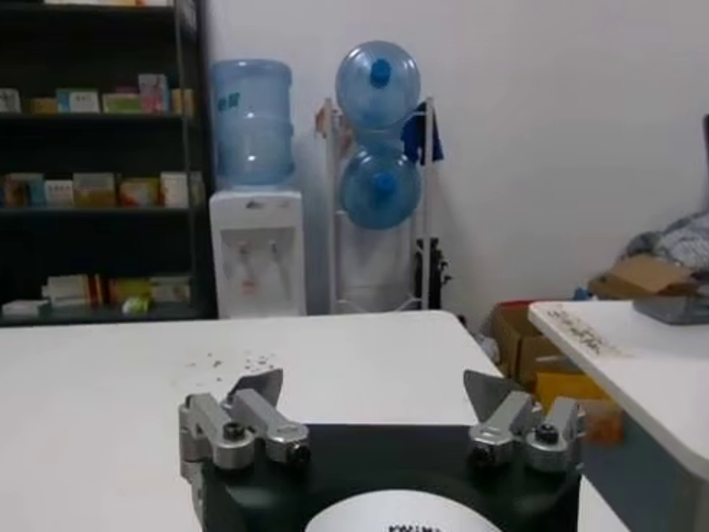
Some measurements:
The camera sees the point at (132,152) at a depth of 1.8 m.
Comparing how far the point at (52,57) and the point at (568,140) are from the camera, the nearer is the point at (52,57).
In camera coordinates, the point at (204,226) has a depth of 1.9 m.
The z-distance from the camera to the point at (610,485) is 1.5 m.
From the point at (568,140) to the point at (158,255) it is 1.8 m.
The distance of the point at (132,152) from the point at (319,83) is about 0.8 m.
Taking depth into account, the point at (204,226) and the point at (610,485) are 1.7 m apart.
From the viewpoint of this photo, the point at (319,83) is 1.8 m away.
